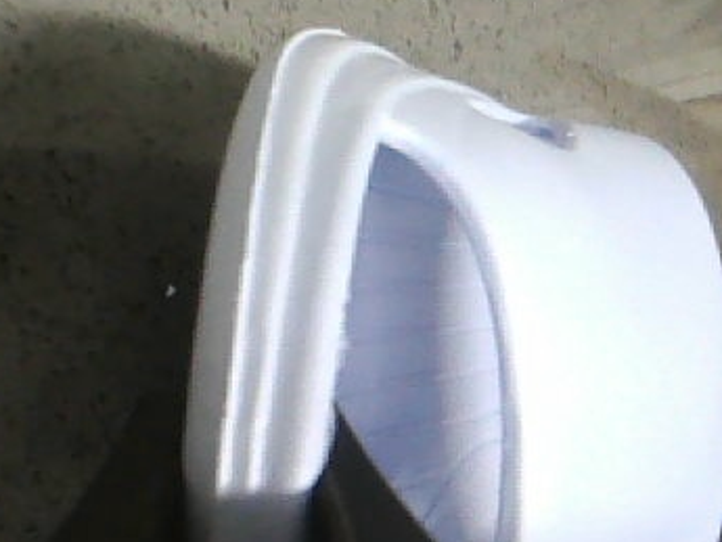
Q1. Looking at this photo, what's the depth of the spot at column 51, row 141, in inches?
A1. 6.7 in.

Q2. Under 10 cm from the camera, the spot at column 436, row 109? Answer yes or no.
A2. No.

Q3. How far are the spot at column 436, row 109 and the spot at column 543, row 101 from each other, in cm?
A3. 21.4 cm.

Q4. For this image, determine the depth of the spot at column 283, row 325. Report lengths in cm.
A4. 10.3 cm.

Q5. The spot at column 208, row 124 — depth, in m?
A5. 0.205 m.

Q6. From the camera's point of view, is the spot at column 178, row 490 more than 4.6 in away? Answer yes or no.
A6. No.

